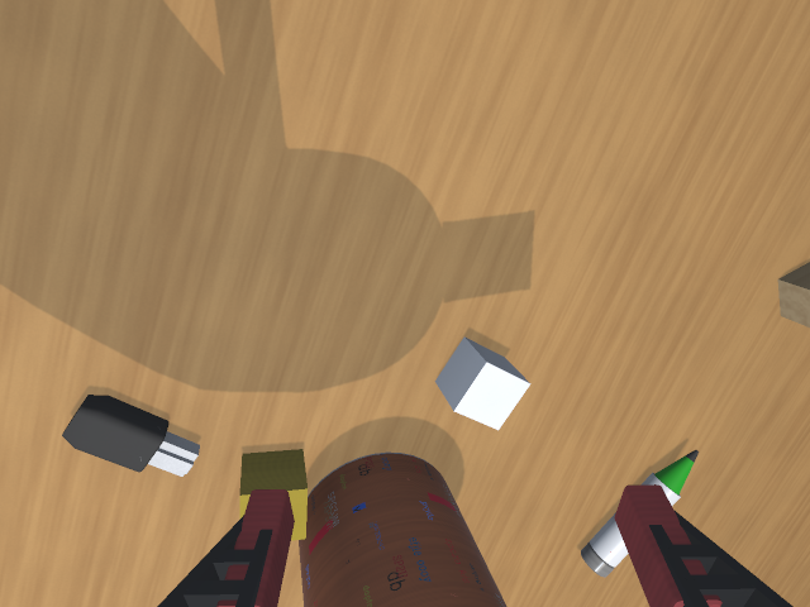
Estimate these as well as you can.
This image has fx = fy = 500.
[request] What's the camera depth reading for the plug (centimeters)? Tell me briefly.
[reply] About 18.1 cm from the camera.
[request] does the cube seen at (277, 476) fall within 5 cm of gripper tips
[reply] No.
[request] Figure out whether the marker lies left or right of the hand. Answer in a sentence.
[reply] I'd say right.
